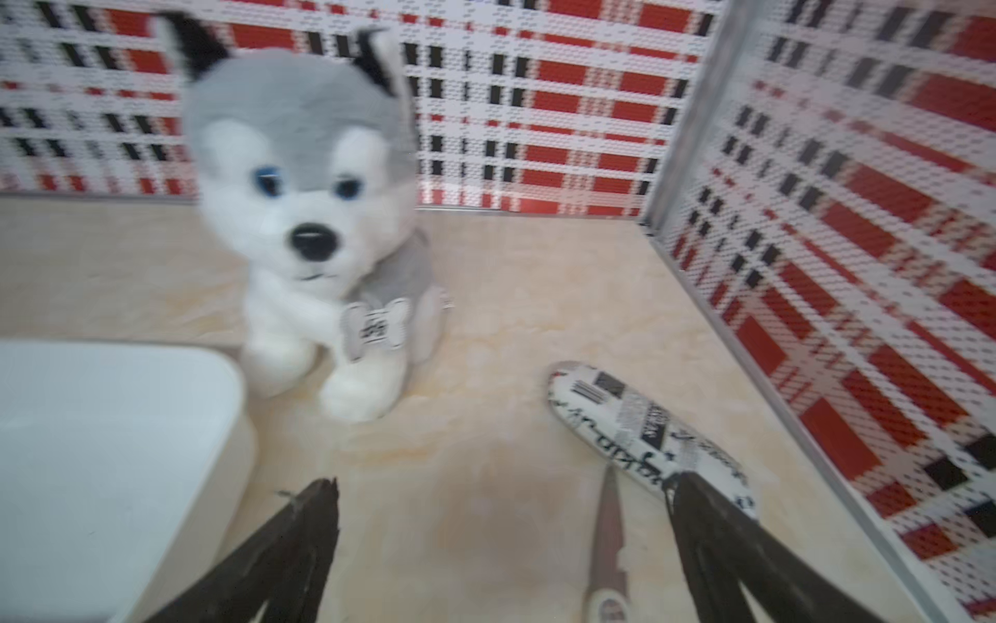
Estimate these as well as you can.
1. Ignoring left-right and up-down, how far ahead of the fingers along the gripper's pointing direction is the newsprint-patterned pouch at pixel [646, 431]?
That'd be 12.6 cm.
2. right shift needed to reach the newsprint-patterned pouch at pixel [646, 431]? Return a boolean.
True
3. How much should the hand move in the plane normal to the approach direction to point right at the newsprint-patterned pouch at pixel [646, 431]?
Move the gripper 10.3 cm to the right and 10.0 cm down.
